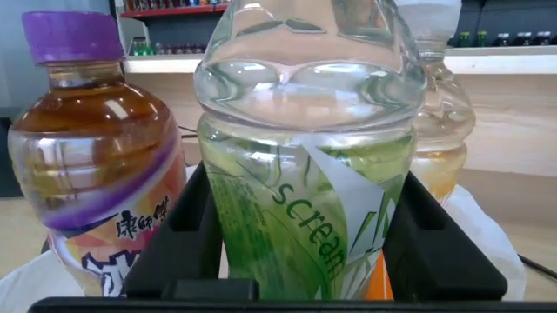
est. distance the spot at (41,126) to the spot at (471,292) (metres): 0.13
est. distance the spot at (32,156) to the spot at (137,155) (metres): 0.03
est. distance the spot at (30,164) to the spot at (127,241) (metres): 0.04
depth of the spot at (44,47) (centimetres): 9
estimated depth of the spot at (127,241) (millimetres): 107
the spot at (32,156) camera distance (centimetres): 9
